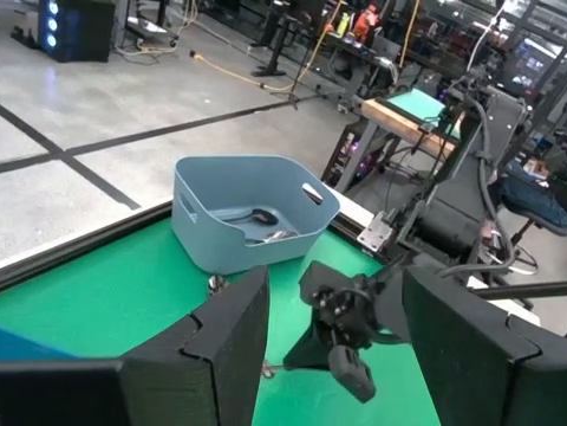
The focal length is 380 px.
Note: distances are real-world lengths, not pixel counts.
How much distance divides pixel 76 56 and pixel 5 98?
883 millimetres

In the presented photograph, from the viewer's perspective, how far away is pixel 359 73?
13.071ft

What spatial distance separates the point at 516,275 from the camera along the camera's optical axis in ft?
8.691

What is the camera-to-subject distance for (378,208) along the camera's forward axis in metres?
2.459

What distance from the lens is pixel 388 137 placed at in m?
2.826

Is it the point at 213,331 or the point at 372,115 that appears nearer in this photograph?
the point at 213,331

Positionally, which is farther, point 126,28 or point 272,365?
point 126,28

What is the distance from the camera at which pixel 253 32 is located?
5.291 meters

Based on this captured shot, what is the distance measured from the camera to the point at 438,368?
8.2cm

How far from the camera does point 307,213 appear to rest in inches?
29.49

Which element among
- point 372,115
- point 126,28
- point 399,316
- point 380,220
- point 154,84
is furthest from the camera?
point 126,28

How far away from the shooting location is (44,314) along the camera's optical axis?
17.93 inches

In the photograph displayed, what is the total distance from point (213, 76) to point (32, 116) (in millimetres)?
1964

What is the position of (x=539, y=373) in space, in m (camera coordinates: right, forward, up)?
(0.037, 0.052, -0.023)

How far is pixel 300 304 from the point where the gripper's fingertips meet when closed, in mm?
525

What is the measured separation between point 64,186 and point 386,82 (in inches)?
116.20

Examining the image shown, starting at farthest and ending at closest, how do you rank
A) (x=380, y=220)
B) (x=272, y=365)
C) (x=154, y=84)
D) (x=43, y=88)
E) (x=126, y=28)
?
(x=126, y=28)
(x=154, y=84)
(x=43, y=88)
(x=380, y=220)
(x=272, y=365)

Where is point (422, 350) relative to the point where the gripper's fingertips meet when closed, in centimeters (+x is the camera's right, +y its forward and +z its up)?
(1.8, -1.8, -1.3)

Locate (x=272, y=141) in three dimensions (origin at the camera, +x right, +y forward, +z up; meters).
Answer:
(-0.088, 3.109, 0.577)

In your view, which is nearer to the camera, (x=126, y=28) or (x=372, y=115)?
(x=372, y=115)

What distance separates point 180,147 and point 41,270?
2.137m

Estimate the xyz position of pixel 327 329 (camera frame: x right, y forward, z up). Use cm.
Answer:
(5.2, 44.3, -13.6)

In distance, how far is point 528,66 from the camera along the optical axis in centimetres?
275.1

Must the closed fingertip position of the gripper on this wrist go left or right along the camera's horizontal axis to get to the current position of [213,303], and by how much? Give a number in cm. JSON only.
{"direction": "left", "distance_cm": 3.0}

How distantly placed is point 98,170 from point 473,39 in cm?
395.1

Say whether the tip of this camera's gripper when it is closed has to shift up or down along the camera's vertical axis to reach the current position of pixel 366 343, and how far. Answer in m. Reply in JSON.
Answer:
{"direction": "down", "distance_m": 0.124}

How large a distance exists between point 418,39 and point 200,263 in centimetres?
441.7
